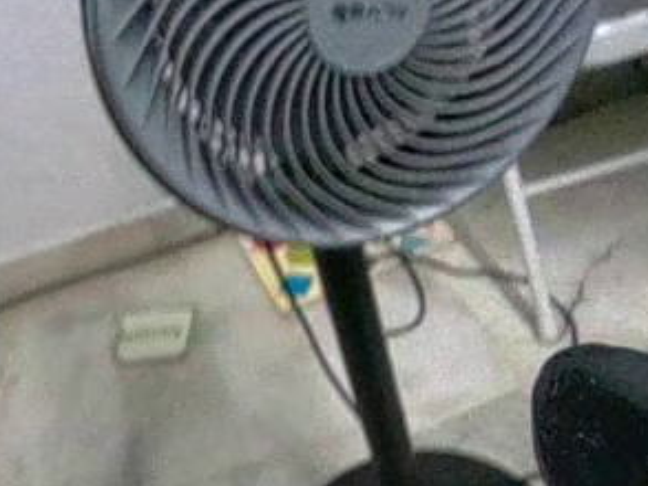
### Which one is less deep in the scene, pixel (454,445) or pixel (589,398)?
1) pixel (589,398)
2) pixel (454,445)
1)

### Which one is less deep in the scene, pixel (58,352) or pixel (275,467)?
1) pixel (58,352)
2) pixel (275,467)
2)

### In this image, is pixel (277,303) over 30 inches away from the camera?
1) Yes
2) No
1)

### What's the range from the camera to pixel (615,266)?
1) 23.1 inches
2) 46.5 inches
2)

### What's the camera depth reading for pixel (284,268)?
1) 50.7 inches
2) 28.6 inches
1)

